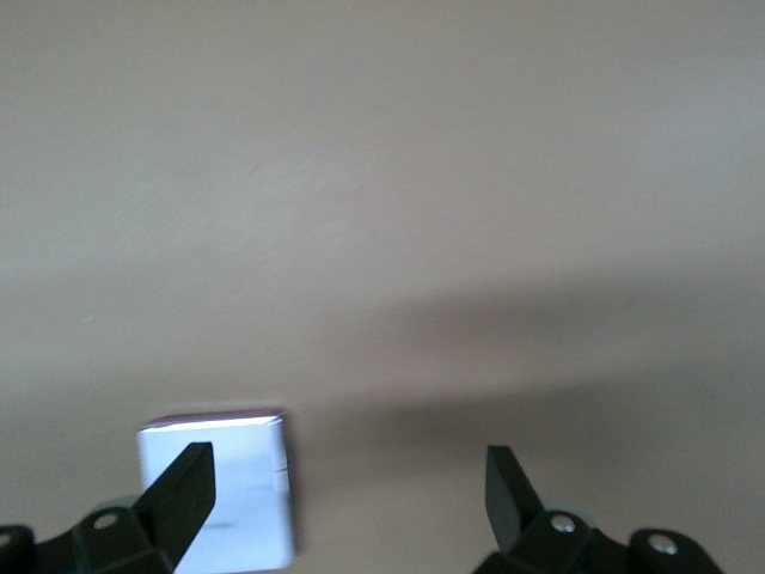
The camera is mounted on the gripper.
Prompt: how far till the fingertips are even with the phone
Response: 7.5 cm

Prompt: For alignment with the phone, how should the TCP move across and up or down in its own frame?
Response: left: 6.4 cm; down: 8.2 cm

